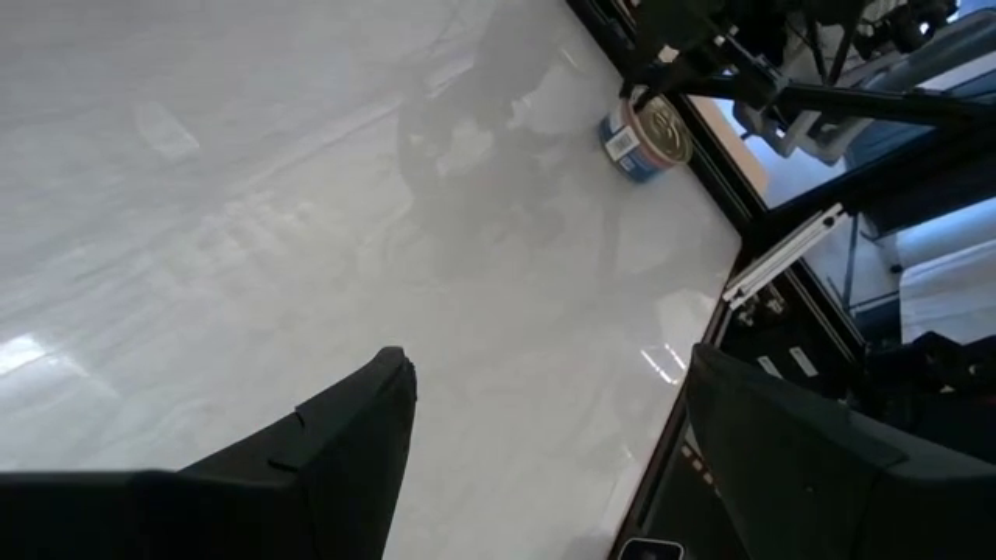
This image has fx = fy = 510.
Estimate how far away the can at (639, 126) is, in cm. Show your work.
Physical size ≈ 7.4 cm
Endpoints: (624, 99), (663, 170)
Size in the image = √((663 − 624)² + (170 − 99)²) = 81 px
Depth = focal length × physical size ÷ size in the image = 510 × 7.4 ÷ 81 = 46.6 cm
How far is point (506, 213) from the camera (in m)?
0.368
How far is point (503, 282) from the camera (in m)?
0.342
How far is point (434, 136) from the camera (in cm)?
35.4
